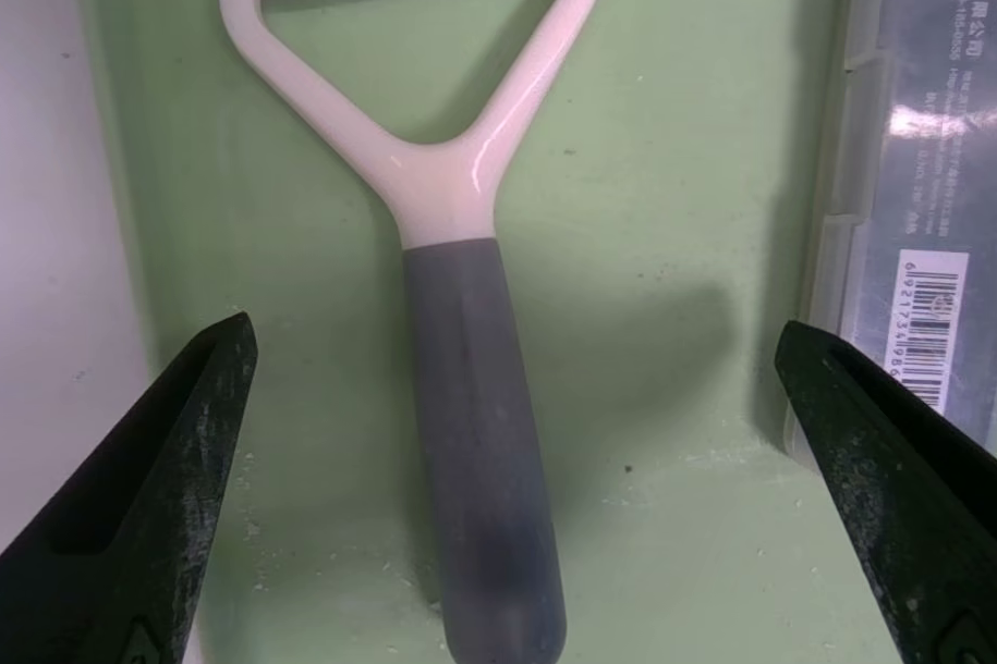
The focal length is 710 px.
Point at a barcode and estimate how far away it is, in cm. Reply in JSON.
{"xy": [927, 295], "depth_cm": 12.7}
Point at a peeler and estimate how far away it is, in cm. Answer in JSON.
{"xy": [434, 181], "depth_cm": 12.5}
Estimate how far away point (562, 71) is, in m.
0.13
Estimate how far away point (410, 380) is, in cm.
14.1
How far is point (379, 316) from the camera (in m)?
0.14
